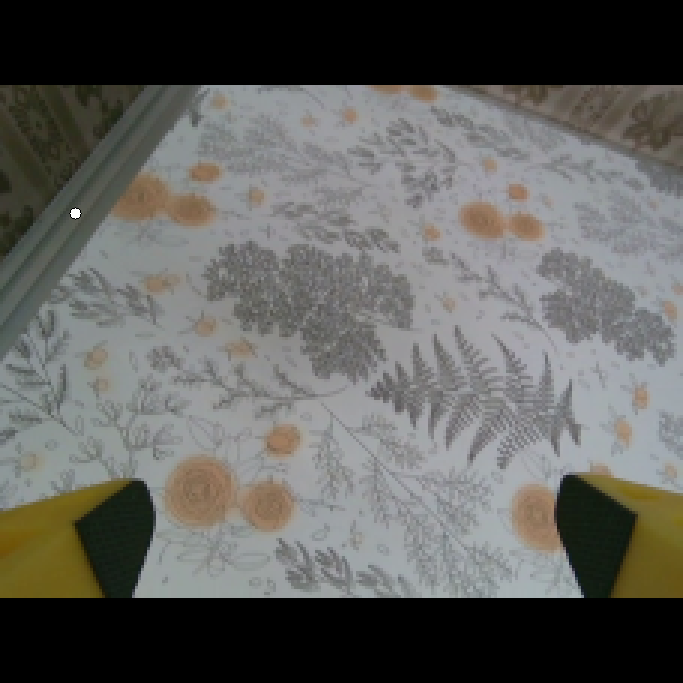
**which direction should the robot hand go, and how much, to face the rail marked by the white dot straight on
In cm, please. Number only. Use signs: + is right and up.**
-20.5, +2.4

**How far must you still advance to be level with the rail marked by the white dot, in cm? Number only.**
24.9

